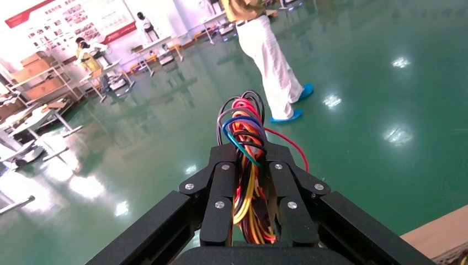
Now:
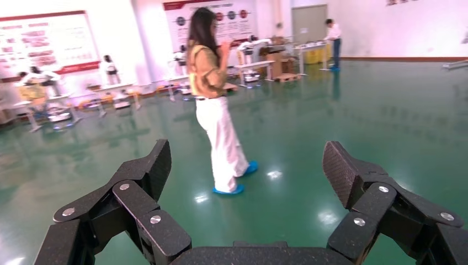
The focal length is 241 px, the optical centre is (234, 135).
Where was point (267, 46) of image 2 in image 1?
out of view
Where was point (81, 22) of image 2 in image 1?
out of view
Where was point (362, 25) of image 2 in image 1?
out of view
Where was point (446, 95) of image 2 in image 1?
out of view
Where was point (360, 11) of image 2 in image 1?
out of view
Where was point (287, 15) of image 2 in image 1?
out of view
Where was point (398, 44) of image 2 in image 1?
out of view
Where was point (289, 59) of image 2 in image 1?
out of view
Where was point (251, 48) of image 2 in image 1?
out of view
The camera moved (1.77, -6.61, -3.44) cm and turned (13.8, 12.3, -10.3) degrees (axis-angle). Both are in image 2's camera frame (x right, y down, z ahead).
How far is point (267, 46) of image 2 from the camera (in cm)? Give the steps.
Match in image 1: out of view, so can't triangulate
Depth ≈ 597.9 cm
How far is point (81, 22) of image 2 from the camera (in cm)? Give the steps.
Match in image 1: out of view, so can't triangulate
Depth ≈ 517.1 cm
